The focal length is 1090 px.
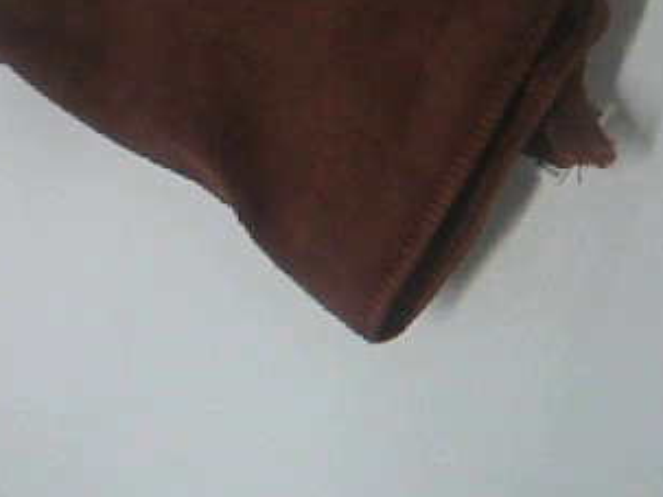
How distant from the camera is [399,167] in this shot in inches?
11.43

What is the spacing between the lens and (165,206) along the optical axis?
33.5 cm

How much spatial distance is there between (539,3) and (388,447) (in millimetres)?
128

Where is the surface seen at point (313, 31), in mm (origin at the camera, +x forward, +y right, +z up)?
(299, -5, 59)

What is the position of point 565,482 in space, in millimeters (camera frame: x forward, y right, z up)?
(286, 61, -61)

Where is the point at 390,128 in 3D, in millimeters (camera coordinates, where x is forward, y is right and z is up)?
(291, 16, 32)

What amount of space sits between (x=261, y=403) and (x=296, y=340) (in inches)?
0.95

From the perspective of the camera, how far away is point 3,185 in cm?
36.5

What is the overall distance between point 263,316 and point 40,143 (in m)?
0.097

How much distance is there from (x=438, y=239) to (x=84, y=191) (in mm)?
123

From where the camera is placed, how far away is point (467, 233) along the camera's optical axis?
280mm

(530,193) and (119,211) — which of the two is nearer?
(530,193)

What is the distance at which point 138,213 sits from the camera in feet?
1.116

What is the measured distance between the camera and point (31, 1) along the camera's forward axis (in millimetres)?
327

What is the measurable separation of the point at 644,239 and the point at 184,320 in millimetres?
142

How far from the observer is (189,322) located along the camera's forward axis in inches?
13.24

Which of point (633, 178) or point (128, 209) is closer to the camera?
point (633, 178)

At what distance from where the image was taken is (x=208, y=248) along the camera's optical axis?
0.329 meters

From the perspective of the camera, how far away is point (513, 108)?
0.887 ft

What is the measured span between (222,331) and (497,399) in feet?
0.291

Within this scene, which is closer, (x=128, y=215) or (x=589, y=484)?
(x=589, y=484)
